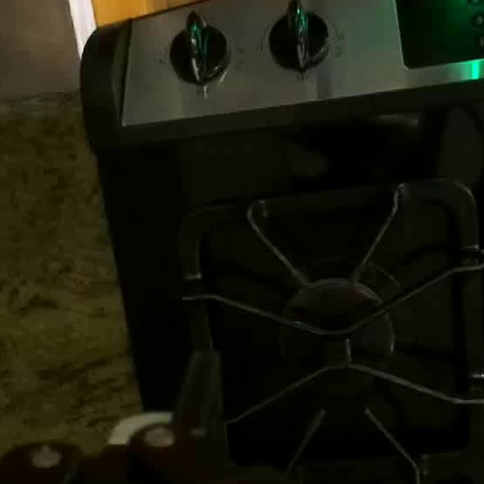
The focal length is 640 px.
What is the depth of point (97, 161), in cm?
50.3
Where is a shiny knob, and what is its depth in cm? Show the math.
Pixel: (198, 52)
Endpoints: (179, 76), (216, 29)
Size in the image = √((216 - 179)² + (76 - 29)²) = 60 px
True size ≈ 4.5 cm
Depth = focal length · true size / size in the image = 640 · 4.5 / 60 = 48.0 cm
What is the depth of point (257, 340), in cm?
50.5
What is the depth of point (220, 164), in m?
0.490
